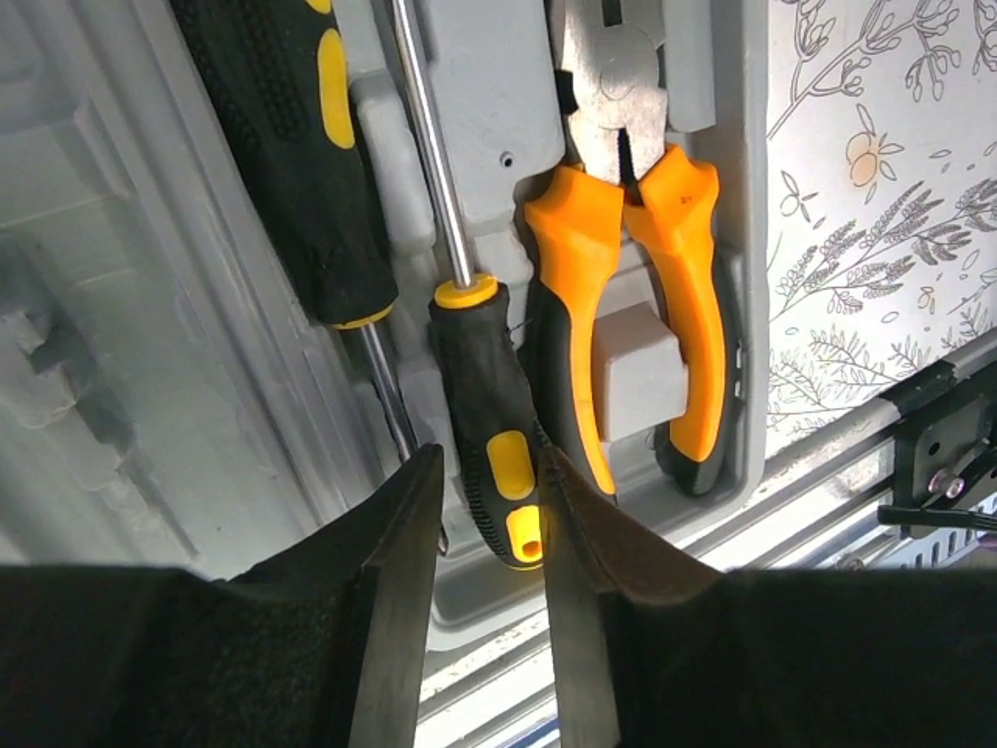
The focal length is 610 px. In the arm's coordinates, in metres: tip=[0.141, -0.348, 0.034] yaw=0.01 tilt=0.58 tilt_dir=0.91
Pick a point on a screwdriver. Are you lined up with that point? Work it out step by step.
Screwdriver: pixel (500, 437)
Going straight down, the gripper lands at: (486, 457)
Error right in the image ≈ 0.003 m
Error up in the image ≈ 0.006 m
Image right, in the arm's axes = (cos(yaw), sin(yaw)) = (cos(0.01), sin(0.01)) = (1.000, 0.010)
Image up, in the arm's axes = (-sin(yaw), cos(yaw)) = (-0.010, 1.000)
Move = error right × image right + error up × image up = 0.003 × (1.000, 0.010) + 0.006 × (-0.010, 1.000) = (0.003, 0.006) m
Goal = tip + move = (0.141, -0.348) + (0.003, 0.006) = (0.144, -0.342) m
Length of the move = √(0.003² + 0.006²) = 0.007 m
Lined up (within 0.02 m)? 0.007 < 0.02, so yes
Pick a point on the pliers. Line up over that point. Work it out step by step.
Pliers: pixel (631, 179)
Going straight down, the gripper lands at: (486, 457)
Error right in the image ≈ 0.037 m
Error up in the image ≈ 0.064 m
Image right, in the arm's axes = (cos(yaw), sin(yaw)) = (cos(0.01), sin(0.01)) = (1.000, 0.010)
Image up, in the arm's axes = (-sin(yaw), cos(yaw)) = (-0.010, 1.000)
Move = error right × image right + error up × image up = 0.037 × (1.000, 0.010) + 0.064 × (-0.010, 1.000) = (0.036, 0.064) m
Goal = tip + move = (0.141, -0.348) + (0.036, 0.064) = (0.177, -0.284) m
Length of the move = √(0.036² + 0.064²) = 0.073 m
Lined up before the move (within 0.02 m)? 0.073 ≥ 0.02, so no
